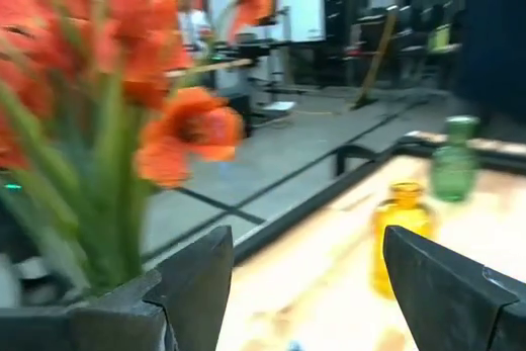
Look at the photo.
Question: To line the tool tip up with the orange flowers near (103,120), do you move up or down in the image?
A: down
B: up
Answer: B

Question: Should the end effector go left or right so it's aligned with the orange flowers near (103,120)?
A: right
B: left
Answer: B

